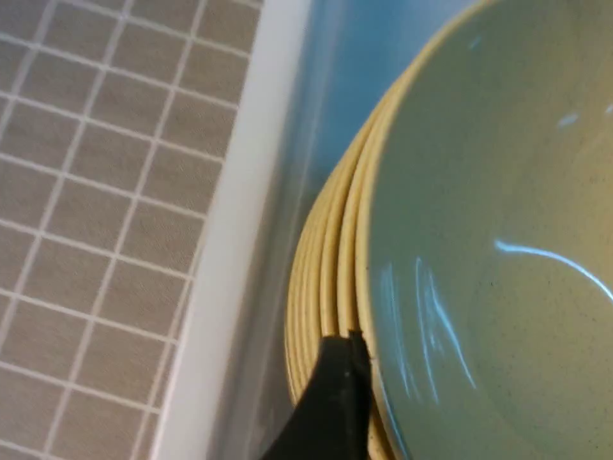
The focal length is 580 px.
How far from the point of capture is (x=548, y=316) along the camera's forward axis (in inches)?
8.54

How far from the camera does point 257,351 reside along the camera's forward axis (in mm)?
254

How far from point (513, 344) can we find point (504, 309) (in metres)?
0.013

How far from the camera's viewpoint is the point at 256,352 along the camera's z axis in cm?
25.4

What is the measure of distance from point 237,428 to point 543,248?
14.5 cm

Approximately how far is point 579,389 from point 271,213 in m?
0.135

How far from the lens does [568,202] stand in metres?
0.218

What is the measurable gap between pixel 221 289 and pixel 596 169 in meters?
0.150

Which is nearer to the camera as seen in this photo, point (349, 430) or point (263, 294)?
point (349, 430)

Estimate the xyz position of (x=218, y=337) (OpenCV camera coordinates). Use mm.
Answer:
(-35, 43, 229)

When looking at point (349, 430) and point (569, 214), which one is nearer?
point (349, 430)

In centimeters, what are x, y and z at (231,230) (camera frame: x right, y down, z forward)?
(-3.1, 0.0, 24.0)

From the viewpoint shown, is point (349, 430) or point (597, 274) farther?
point (597, 274)

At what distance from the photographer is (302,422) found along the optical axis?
86 millimetres

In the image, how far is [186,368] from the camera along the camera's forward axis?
8.77 inches

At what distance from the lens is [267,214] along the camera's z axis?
0.240m

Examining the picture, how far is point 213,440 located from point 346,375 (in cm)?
14.1

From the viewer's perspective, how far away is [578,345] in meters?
0.216

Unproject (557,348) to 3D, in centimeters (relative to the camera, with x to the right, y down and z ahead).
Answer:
(9.3, 4.4, 21.5)

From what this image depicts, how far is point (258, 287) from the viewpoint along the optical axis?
0.243 metres

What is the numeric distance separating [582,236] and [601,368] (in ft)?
0.163
